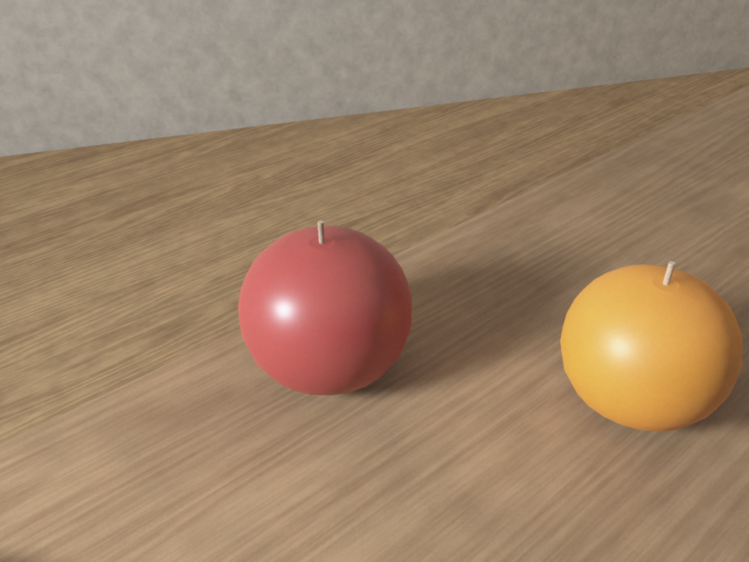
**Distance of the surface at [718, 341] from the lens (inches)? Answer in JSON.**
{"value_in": 10.4}

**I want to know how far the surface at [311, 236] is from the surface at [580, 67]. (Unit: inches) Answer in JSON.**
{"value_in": 116.0}

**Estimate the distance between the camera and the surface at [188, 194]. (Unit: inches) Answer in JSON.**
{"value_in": 87.7}

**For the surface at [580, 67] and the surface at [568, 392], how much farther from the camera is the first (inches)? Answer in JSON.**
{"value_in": 103.3}

